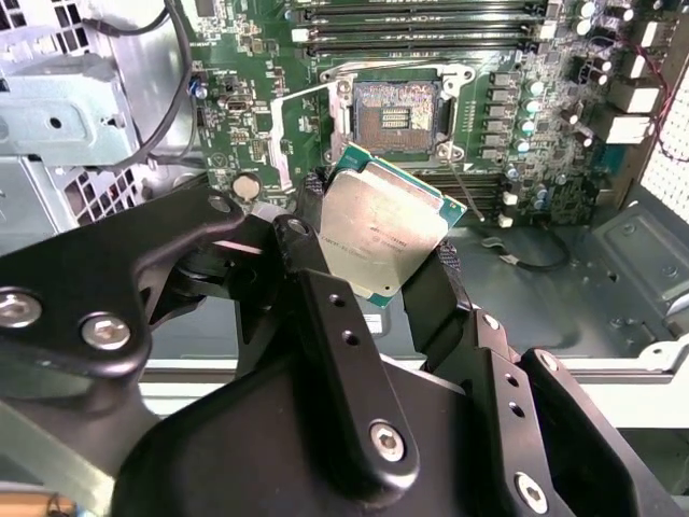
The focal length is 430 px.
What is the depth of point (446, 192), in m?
0.331
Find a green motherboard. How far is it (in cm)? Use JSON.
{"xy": [520, 97], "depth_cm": 28.9}
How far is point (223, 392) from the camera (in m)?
0.067
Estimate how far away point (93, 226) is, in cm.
7.9
